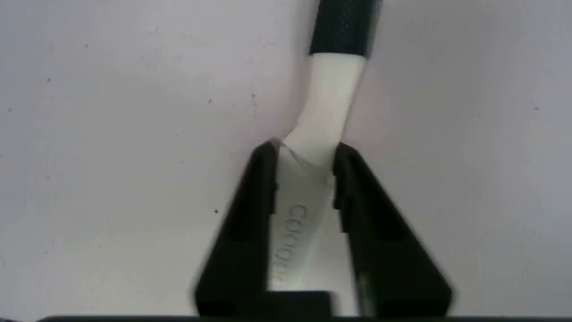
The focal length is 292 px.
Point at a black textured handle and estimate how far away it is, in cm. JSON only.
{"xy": [345, 27], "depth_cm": 11.4}
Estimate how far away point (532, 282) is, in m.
0.155
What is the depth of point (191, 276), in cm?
15.2
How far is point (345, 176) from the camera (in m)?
0.105
